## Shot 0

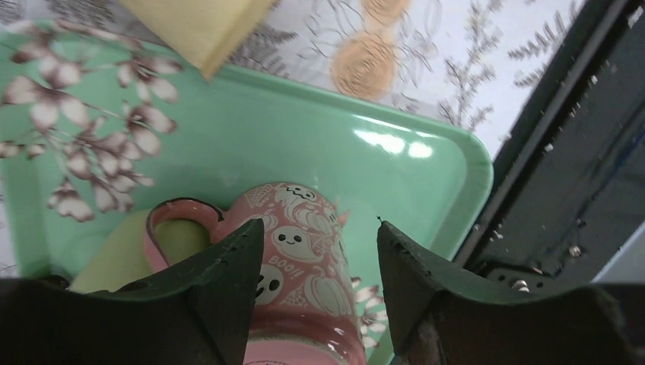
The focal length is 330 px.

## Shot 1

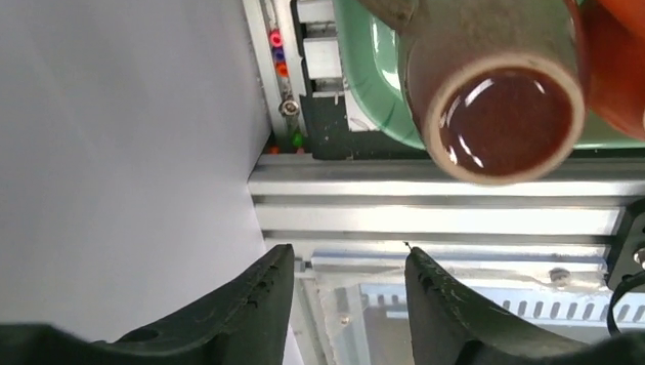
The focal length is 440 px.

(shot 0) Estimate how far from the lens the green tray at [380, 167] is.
22.8 centimetres
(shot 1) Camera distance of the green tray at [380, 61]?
19.2 centimetres
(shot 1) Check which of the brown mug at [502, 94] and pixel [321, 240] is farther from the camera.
pixel [321, 240]
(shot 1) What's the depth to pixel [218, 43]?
22.9 centimetres
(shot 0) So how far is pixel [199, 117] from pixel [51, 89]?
8.4 centimetres
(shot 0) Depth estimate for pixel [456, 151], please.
22.6 centimetres
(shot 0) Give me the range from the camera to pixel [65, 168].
21.2 centimetres
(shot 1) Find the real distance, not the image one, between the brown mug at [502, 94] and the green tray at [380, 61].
8.9 centimetres
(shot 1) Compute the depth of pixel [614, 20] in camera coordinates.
14.4 centimetres
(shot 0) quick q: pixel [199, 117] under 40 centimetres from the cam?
yep
